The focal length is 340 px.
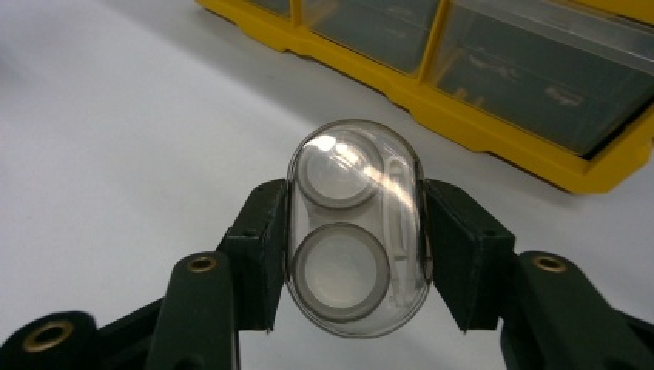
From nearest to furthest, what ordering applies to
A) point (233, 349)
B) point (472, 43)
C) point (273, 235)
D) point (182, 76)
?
1. point (233, 349)
2. point (273, 235)
3. point (472, 43)
4. point (182, 76)

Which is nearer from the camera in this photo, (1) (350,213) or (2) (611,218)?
(1) (350,213)

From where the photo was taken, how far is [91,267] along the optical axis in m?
0.19

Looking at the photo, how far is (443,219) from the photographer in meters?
0.08

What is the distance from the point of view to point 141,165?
0.23m

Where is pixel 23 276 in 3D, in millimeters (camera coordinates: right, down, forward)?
(-169, 51, 186)

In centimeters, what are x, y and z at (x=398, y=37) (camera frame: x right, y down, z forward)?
(5.1, -10.3, 23.4)

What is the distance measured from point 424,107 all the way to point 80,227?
23.9 cm

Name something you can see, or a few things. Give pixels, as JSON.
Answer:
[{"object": "clear case", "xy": [355, 232]}]

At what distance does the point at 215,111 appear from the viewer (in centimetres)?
26.2

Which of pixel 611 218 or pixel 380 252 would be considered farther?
pixel 611 218

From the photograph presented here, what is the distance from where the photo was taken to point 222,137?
246 millimetres

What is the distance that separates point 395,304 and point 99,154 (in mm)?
243

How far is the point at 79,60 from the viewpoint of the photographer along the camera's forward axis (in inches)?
11.70

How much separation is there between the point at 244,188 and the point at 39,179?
139mm

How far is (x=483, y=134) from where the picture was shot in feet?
0.73

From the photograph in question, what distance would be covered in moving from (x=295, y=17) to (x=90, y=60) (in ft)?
0.62

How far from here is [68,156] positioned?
235 mm
